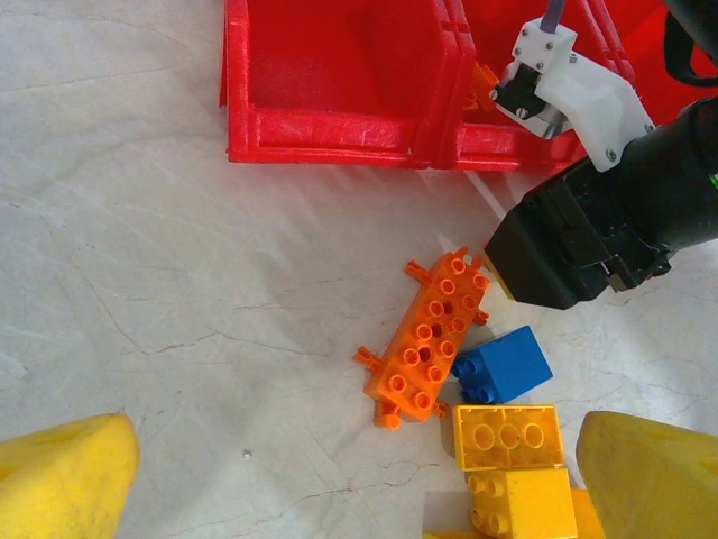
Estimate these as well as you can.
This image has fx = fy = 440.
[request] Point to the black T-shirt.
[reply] No black T-shirt visible.
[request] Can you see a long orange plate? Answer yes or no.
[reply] Yes.
